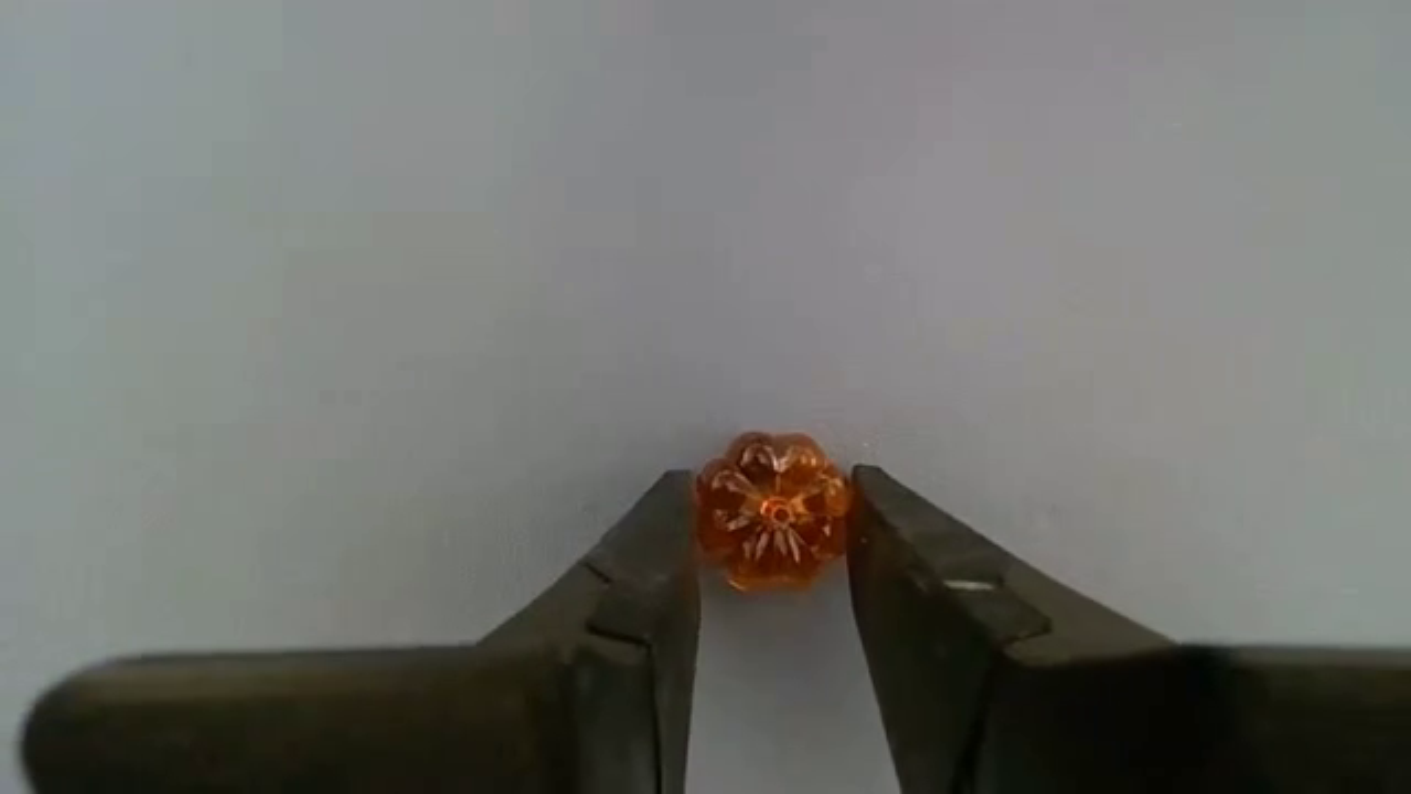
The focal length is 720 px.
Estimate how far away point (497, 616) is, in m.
0.11
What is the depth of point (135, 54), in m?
0.11
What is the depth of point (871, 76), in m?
0.12
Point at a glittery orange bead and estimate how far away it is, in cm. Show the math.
Position in the image: (772, 492)
Opposite edges: (773, 435), (773, 585)
Span in pixels = 585 - 435 = 150 px
True span ≈ 2.2 cm
Distance from the camera = focal length × true span / span in pixels = 720 × 2.2 / 150 = 10.6 cm
